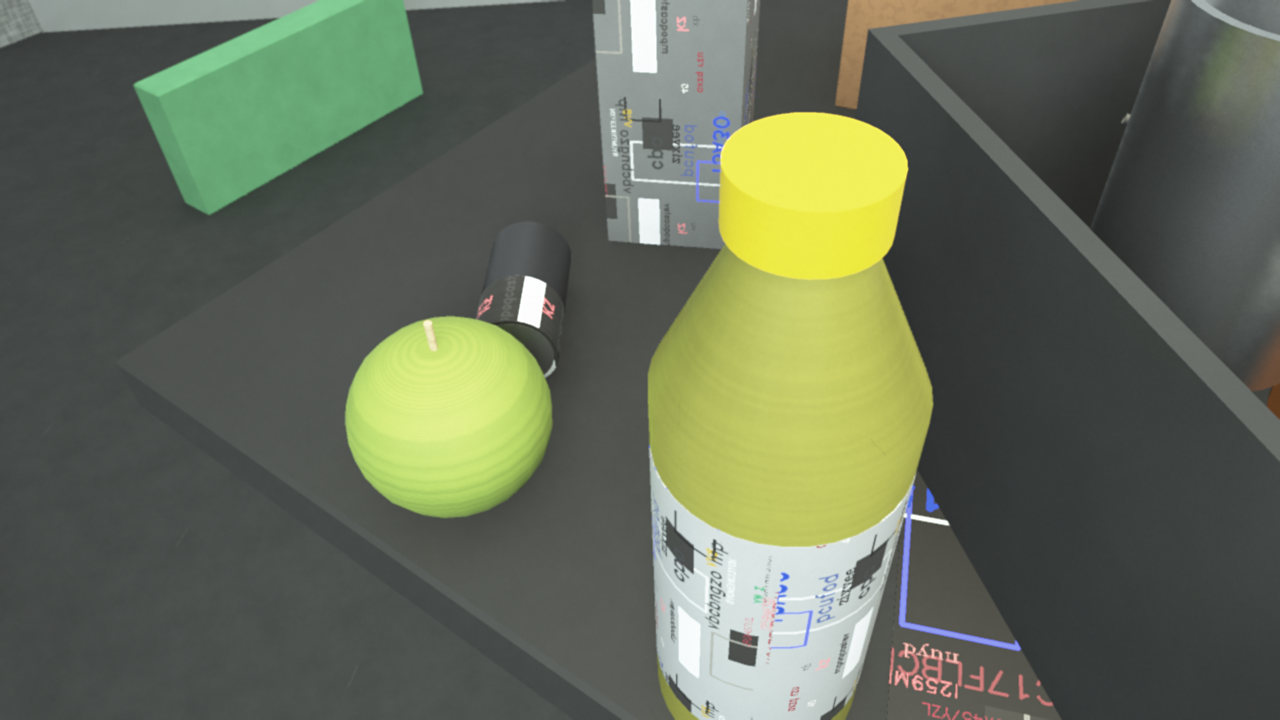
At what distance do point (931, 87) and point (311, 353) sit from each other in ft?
0.824

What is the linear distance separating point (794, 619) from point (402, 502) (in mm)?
139

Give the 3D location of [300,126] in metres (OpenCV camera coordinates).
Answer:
(-0.719, -0.494, 1.958)

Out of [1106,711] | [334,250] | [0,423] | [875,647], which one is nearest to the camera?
[1106,711]

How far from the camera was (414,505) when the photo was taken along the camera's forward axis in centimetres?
28.5

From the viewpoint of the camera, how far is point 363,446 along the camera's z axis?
0.279 metres

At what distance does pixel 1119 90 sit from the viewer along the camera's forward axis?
325 mm

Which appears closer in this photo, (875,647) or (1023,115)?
(875,647)

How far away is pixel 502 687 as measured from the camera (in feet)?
3.684

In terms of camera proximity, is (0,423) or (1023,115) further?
(0,423)

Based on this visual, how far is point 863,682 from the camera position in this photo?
0.866 ft

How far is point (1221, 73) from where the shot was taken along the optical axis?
0.691 feet

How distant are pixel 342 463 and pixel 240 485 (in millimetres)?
1150

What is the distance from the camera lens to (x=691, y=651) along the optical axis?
221mm

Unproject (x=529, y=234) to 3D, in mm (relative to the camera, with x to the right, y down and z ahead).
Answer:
(-44, -50, 368)

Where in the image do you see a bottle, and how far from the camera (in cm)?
[784,429], 16.3 cm

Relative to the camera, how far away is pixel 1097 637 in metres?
0.230

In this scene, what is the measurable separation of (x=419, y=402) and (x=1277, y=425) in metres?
0.208
